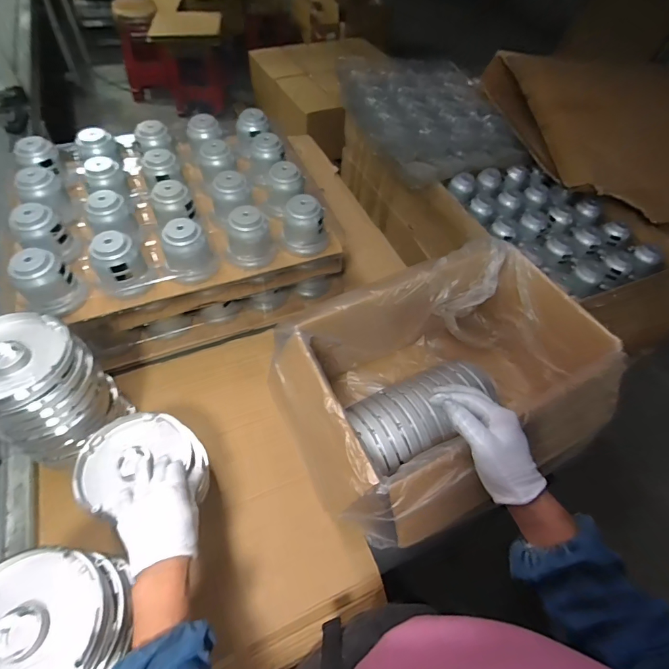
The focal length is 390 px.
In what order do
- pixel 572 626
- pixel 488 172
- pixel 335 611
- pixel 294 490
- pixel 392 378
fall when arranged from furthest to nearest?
pixel 488 172 → pixel 392 378 → pixel 294 490 → pixel 335 611 → pixel 572 626

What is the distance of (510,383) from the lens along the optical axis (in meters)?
0.807

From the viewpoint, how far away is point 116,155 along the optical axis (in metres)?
0.783

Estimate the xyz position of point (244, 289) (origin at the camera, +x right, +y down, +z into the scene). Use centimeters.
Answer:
(-17.4, -8.8, 76.2)

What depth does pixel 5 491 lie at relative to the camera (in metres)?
0.612

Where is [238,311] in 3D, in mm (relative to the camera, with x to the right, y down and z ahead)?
(-204, -50, 835)

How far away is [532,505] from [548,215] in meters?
0.977

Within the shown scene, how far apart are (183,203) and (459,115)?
0.996 metres

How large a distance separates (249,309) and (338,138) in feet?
4.976

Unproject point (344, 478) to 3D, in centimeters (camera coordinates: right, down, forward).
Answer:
(1.3, 17.8, 48.3)

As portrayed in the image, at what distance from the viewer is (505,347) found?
0.794 m

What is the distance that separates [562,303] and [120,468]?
0.715 m

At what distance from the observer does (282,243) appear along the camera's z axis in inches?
28.40

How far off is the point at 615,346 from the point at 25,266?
886 millimetres

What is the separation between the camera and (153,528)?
42.7 cm

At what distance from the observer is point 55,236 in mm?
638

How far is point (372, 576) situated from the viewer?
587 mm

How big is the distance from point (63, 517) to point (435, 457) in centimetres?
57.7

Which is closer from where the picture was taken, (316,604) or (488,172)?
(316,604)

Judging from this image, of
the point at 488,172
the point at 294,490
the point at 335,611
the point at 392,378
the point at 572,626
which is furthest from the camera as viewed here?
the point at 488,172

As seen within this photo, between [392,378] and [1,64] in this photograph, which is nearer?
[392,378]

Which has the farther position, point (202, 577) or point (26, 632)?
point (202, 577)

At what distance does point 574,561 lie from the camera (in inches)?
13.91
